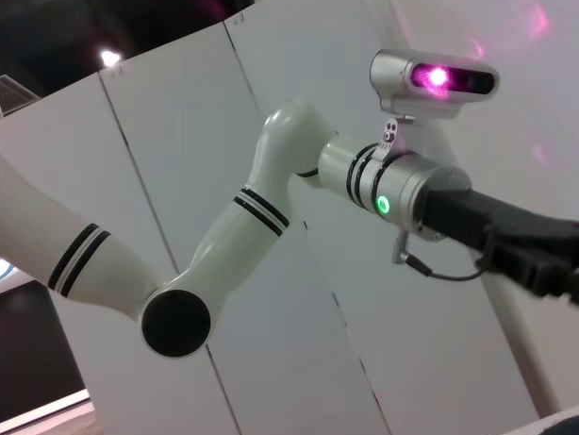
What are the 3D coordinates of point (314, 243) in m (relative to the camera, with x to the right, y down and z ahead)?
(0.064, 0.067, 1.452)

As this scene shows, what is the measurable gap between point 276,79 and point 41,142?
626 mm

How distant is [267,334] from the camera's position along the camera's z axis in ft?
4.773

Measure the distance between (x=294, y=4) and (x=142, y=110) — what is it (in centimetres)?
46.9

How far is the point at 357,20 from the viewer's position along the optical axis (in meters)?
1.419

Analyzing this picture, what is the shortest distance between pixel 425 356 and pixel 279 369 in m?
0.366

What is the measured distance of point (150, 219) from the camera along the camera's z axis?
1458 millimetres

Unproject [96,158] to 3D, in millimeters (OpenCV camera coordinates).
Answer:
(-493, -150, 1471)

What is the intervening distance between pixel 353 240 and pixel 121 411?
72.7cm

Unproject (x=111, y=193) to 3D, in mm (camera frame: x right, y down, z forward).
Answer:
(-453, -60, 1465)

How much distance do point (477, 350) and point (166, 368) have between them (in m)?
0.775

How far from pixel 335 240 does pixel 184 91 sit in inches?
21.33

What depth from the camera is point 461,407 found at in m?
1.416

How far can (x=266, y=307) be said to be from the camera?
1457 millimetres

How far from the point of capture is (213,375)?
144.5cm

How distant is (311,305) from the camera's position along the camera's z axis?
1.450 metres

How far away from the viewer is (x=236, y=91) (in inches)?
57.28

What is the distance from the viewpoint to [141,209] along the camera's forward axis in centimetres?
145.9
